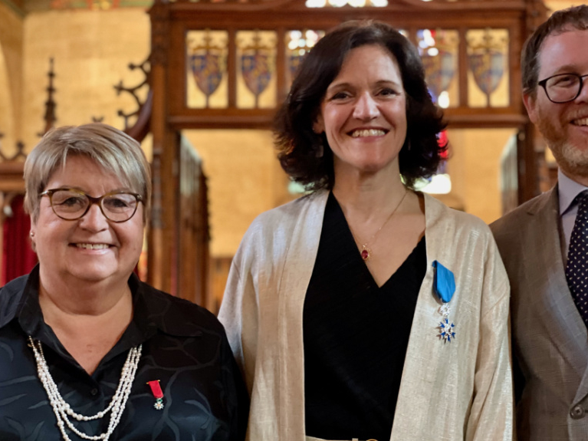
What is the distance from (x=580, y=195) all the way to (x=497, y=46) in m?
2.41

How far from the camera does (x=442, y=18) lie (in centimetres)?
431

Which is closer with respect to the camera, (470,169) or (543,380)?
(543,380)

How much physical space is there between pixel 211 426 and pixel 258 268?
46 cm

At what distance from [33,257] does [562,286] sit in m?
3.71

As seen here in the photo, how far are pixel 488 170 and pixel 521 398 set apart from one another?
8.65 meters

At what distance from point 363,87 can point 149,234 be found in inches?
99.3

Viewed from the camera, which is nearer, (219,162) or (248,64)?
(248,64)

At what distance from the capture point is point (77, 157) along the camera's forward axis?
5.98 feet

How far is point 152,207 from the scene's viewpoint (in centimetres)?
428

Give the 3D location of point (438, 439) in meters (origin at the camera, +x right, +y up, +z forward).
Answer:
(0.37, -0.56, 1.85)

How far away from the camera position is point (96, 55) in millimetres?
10186

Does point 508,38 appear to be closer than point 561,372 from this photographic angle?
No

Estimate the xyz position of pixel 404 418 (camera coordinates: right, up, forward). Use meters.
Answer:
(0.28, -0.50, 1.84)

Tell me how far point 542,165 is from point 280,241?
8.36ft

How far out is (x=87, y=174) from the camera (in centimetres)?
181

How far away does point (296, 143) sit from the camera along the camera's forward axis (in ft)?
7.27

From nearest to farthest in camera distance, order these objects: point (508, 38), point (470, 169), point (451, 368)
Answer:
point (451, 368) < point (508, 38) < point (470, 169)

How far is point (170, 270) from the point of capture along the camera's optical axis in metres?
4.34

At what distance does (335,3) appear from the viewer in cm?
496

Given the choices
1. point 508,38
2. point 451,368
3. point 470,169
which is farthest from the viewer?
point 470,169

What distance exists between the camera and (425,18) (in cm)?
432

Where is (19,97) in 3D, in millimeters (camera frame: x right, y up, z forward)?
(-3764, 1683, 10115)
